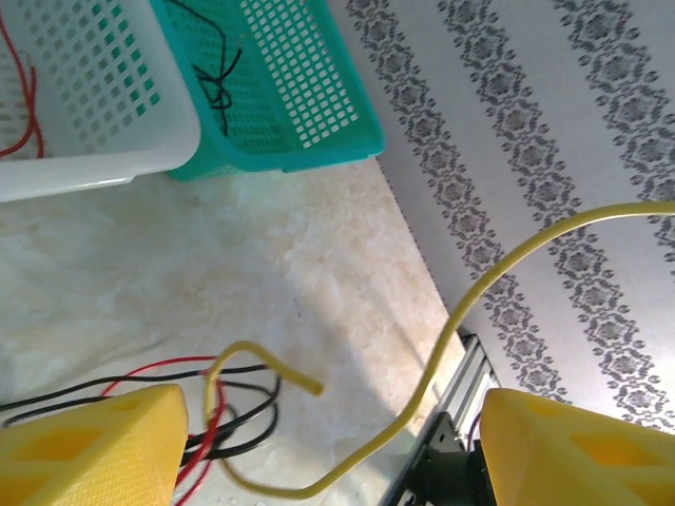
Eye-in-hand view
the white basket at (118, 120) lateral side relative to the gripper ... Left.
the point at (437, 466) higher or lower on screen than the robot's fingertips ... Lower.
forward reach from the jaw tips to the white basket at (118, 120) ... 22 centimetres.
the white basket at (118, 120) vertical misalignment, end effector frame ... Up by 3 centimetres.
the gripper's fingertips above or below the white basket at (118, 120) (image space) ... Below.
